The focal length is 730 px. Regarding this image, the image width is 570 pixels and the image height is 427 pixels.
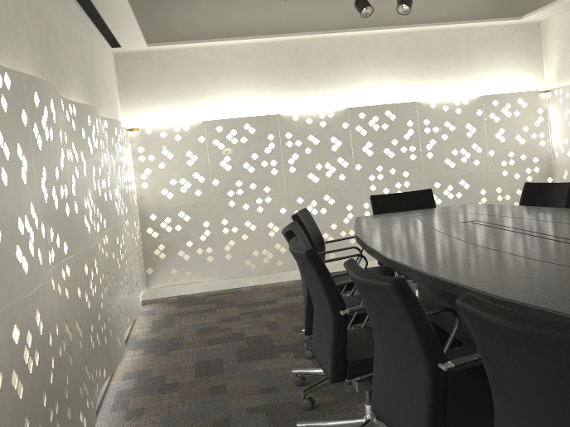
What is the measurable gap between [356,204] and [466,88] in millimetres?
1438

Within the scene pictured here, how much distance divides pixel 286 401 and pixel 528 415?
199cm

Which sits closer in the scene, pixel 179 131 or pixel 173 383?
pixel 173 383

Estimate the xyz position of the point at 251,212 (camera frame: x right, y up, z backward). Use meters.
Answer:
(-0.27, 0.01, -6.07)

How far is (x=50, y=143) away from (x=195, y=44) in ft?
11.2

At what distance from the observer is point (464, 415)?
1813 millimetres

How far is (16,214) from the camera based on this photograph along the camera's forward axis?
6.79 ft

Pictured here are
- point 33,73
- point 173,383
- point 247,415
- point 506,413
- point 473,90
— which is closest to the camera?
point 506,413

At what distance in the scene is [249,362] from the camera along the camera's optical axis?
155 inches

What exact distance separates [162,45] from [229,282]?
201cm

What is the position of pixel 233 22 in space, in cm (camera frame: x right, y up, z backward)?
(-43, 159, -608)

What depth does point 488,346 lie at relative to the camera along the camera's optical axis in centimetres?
140

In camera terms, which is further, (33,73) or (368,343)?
(33,73)

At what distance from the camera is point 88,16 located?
176 inches

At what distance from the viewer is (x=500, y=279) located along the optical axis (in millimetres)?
2041

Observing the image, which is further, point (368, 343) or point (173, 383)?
point (173, 383)

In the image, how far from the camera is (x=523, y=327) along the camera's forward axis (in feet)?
4.01

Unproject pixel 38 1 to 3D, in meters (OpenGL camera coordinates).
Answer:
(-1.01, 0.88, -3.06)

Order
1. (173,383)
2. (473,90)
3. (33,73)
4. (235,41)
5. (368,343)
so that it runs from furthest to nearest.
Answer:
(473,90), (235,41), (173,383), (33,73), (368,343)

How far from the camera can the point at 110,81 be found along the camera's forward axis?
18.1 feet

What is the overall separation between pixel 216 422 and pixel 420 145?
12.2ft

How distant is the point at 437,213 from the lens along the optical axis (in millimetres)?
4075

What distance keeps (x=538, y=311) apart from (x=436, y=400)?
1.04ft
